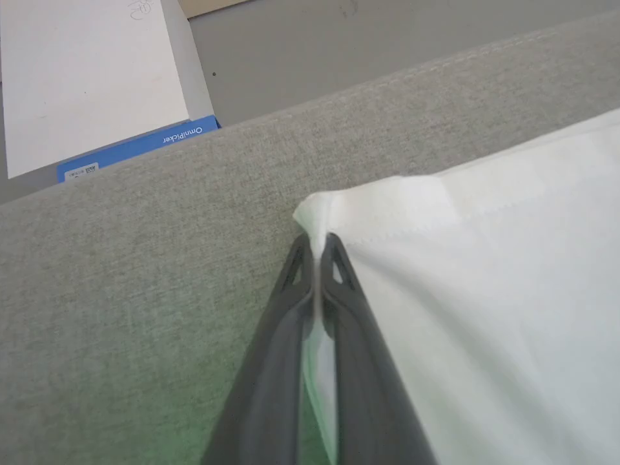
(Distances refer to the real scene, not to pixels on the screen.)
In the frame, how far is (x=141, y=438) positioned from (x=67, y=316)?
4.9 cm

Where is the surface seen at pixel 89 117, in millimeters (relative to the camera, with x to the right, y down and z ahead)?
(-247, -128, 342)

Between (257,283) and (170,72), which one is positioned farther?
(170,72)

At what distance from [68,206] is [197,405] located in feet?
0.303

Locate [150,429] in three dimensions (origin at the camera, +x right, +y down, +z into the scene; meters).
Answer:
(-0.050, 0.061, 0.098)

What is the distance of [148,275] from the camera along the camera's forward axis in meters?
0.110

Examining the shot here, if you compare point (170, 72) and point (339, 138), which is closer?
point (339, 138)

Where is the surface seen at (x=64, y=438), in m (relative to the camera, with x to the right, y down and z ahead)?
(-0.079, 0.066, 0.099)

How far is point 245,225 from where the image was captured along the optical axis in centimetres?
11.3

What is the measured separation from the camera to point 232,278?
0.108m

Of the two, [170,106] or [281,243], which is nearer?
[281,243]

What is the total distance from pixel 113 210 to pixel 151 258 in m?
0.026

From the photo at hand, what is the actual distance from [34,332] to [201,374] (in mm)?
63

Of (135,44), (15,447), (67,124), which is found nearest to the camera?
(15,447)

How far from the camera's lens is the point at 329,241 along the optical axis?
0.103 meters

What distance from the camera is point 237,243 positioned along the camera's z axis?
111 millimetres

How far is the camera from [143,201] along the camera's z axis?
11.9 cm

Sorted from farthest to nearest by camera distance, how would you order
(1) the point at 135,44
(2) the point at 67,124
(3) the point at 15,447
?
(1) the point at 135,44, (2) the point at 67,124, (3) the point at 15,447

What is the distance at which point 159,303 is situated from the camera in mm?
107

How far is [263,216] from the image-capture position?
114 millimetres

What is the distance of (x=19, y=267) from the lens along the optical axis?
0.382 feet

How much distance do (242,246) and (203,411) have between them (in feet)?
0.173
